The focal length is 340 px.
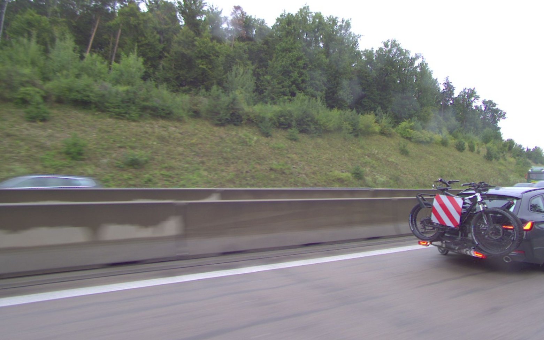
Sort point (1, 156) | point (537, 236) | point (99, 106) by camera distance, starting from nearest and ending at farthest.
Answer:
point (537, 236) < point (1, 156) < point (99, 106)

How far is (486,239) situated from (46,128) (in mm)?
32534

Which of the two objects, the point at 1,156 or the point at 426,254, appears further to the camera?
the point at 1,156

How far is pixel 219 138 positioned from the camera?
3733 centimetres

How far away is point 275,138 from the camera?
4216 centimetres

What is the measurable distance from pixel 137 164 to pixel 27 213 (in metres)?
25.0

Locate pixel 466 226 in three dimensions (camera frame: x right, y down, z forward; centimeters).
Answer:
(270, 76, 483)

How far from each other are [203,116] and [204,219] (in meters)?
35.5

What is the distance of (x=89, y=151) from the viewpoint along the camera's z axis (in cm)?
2775

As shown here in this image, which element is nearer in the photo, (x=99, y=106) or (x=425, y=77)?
(x=425, y=77)

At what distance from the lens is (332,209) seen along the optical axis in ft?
17.5

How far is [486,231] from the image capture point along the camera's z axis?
4698 millimetres

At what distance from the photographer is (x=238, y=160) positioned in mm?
35020

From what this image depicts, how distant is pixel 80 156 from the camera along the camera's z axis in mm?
27011

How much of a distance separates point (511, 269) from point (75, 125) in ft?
109

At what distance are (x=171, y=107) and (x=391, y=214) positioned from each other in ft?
120

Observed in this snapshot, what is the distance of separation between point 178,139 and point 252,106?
2163 cm

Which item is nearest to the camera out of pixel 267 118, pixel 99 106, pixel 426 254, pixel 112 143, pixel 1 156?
pixel 426 254

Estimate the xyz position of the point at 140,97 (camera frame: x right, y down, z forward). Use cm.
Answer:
(-1401, -737, 3638)

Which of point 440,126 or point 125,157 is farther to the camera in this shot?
point 125,157

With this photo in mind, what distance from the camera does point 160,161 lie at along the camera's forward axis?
99.5ft

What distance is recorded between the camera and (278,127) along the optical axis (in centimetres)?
4573

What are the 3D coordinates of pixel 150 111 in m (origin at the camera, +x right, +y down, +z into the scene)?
(-13.25, -6.09, 37.03)
